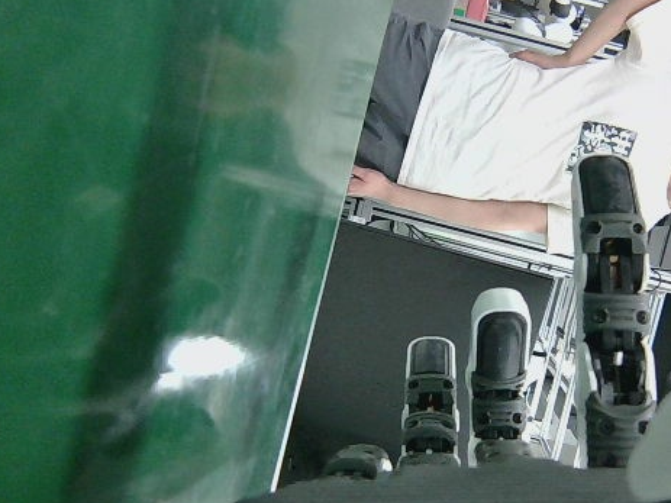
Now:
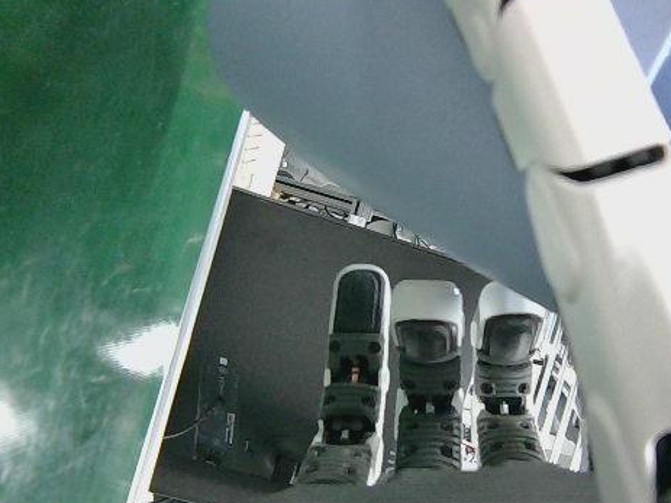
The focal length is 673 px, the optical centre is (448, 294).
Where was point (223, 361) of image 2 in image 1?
hidden
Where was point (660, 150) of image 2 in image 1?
moved
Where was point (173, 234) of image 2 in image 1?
[305, 275]
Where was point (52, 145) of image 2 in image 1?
[247, 202]
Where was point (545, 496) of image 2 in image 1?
on the gripper
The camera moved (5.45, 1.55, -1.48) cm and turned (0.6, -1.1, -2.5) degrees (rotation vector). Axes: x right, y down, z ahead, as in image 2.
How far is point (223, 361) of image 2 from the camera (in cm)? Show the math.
Match in image 1: hidden, so can't triangulate
Estimated depth ≈ 67.0 cm
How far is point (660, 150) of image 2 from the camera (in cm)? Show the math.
Match in image 1: it moved, so can't triangulate
Estimated depth ≈ 8.3 cm
